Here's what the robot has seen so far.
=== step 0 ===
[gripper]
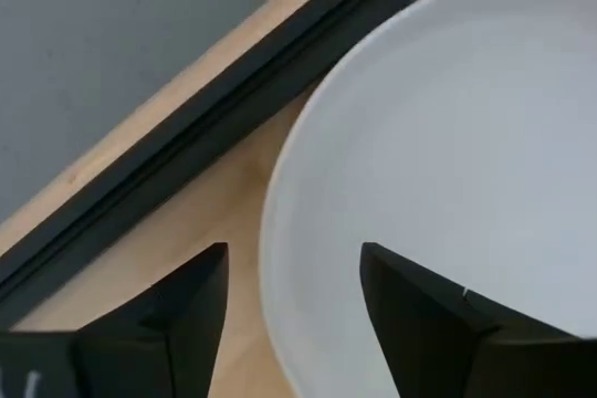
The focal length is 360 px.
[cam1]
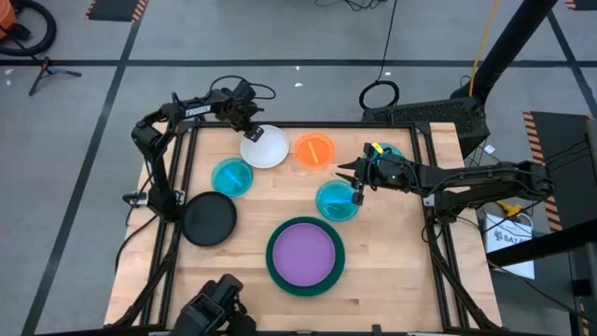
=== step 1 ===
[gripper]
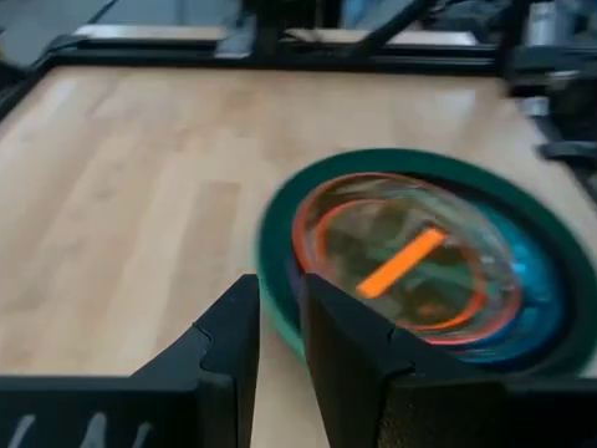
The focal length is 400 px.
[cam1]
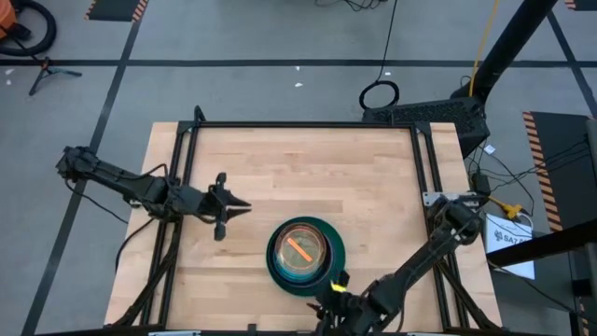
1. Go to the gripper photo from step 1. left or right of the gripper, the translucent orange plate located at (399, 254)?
My answer: right.
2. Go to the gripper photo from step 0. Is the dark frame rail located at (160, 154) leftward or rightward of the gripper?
From what I can see, left.
